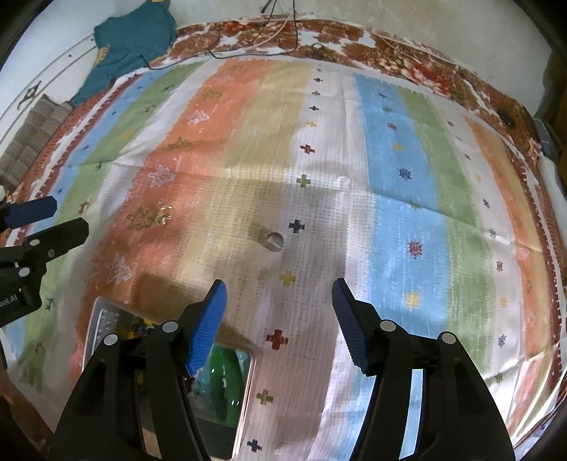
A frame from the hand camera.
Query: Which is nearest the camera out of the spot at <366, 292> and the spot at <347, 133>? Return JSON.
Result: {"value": "spot at <366, 292>"}
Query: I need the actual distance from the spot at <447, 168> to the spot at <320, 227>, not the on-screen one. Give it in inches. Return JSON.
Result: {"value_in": 10.3}
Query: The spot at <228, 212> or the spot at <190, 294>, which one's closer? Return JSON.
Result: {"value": "spot at <190, 294>"}
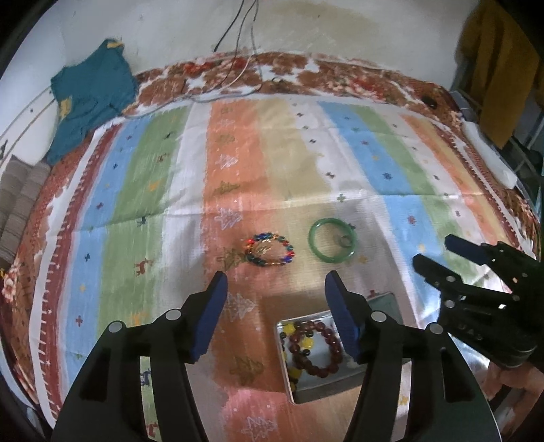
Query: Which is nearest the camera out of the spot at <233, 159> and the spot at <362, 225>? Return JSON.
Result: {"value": "spot at <362, 225>"}
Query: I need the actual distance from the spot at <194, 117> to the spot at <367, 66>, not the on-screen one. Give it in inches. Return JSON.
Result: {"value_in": 32.2}
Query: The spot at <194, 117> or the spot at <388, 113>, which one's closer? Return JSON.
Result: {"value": "spot at <194, 117>"}
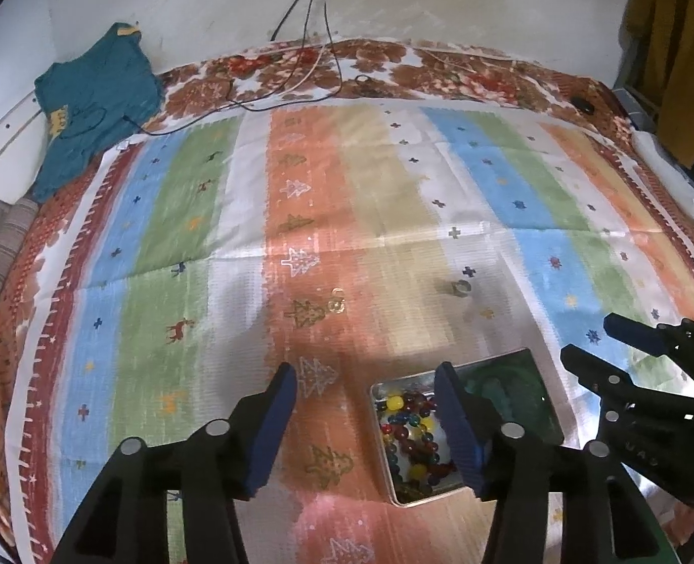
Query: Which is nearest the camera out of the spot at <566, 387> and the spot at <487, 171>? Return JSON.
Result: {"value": "spot at <566, 387>"}
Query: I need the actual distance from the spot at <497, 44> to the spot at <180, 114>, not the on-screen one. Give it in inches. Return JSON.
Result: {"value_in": 38.7}
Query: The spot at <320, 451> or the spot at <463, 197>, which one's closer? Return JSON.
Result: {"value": "spot at <320, 451>"}
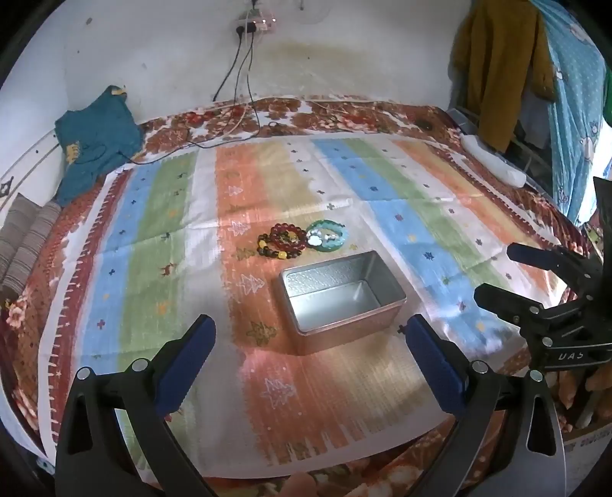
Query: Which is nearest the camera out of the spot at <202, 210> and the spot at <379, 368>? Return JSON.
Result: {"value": "spot at <379, 368>"}
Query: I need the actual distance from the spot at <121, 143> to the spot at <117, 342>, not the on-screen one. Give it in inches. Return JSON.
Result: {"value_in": 30.4}
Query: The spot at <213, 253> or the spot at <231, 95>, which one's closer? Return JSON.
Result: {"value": "spot at <213, 253>"}
